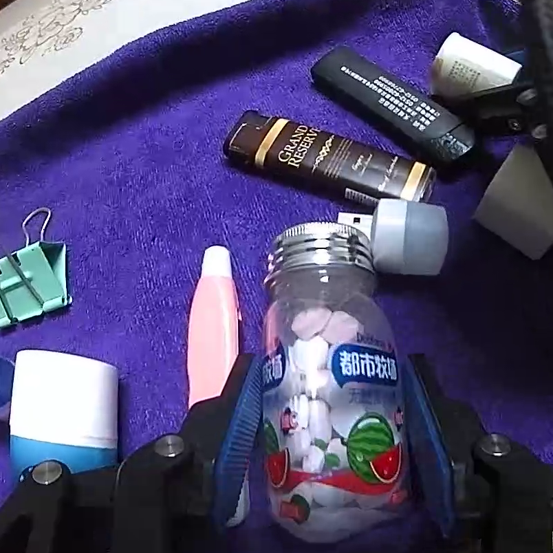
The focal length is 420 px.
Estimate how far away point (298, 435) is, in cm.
9.0
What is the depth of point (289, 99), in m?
0.176
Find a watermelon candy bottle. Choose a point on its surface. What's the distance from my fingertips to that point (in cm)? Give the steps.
Where the fingertips would meet: at (330, 370), depth ≈ 13.1 cm
Watermelon candy bottle: at (331, 424), depth ≈ 9.0 cm
Forward = object depth - fingertip depth = 9.0 - 13.1 = -4.1 cm
Right of the fingertips ≈ 0.0 cm
Down from the fingertips ≈ 0.2 cm
Distance = sqrt(forward^2 + right^2 + down^2) = sqrt((-4.1)^2 + 0.0^2 + 0.2^2) = 4.1 cm
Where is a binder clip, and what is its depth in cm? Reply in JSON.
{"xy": [21, 285], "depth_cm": 13.2}
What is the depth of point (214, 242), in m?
0.148
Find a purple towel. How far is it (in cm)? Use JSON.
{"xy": [121, 148], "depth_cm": 17.2}
